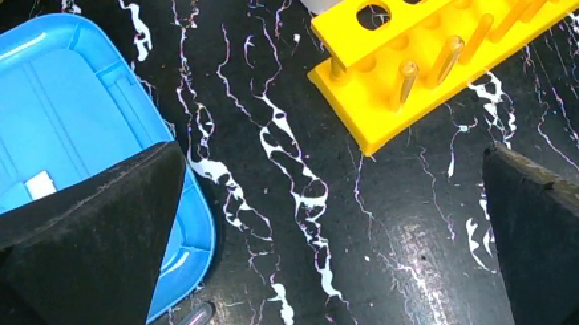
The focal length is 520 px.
Input: Would pulling the blue lid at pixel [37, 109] to the left bring it closer to the centre of the photo?
Output: no
Input: Would the blue lid mostly fit inside a crop of the image's left half?
Output: yes
